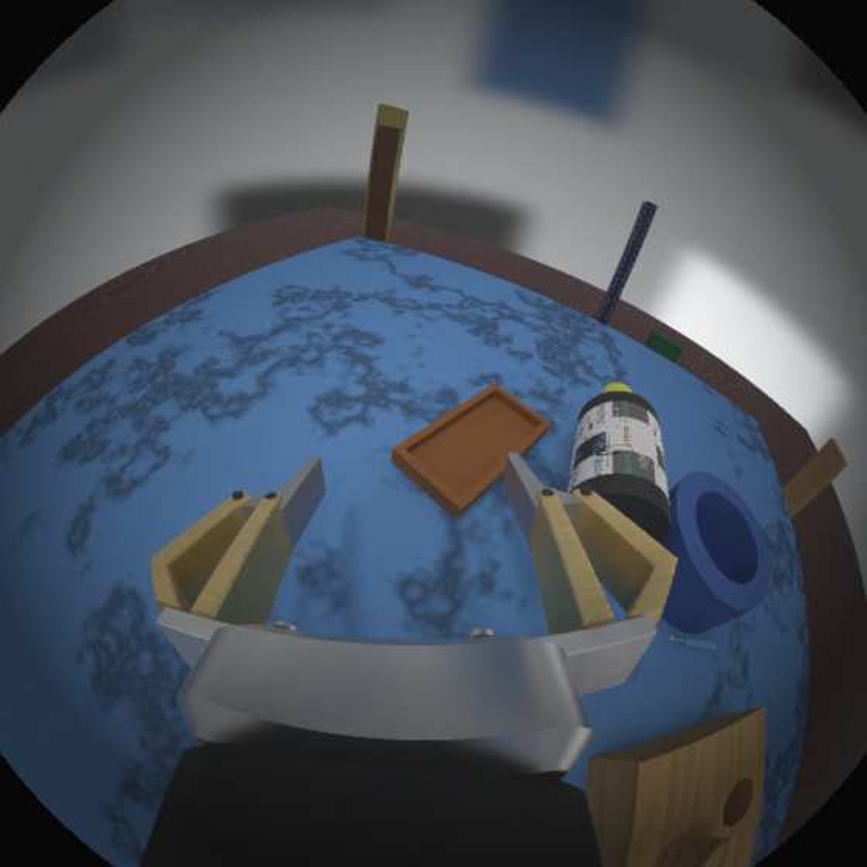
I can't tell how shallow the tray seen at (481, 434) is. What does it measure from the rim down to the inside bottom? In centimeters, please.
approximately 0.8 cm
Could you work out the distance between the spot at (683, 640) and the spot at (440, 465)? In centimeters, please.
approximately 21.2 cm
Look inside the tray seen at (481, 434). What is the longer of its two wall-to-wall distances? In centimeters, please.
approximately 10.3 cm
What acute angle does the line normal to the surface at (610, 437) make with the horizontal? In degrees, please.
approximately 50°
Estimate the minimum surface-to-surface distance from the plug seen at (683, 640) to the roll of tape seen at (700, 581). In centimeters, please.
approximately 0.5 cm
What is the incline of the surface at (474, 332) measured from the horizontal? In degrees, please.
approximately 0°
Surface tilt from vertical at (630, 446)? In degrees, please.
approximately 72°
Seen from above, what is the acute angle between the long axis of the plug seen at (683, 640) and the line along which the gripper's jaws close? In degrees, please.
approximately 23°
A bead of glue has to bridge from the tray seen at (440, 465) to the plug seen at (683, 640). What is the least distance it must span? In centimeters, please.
approximately 16.6 cm
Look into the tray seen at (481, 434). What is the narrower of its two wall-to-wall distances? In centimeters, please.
approximately 4.7 cm
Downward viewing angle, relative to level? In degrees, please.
approximately 46°
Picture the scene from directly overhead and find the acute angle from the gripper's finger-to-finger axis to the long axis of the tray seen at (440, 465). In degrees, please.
approximately 46°
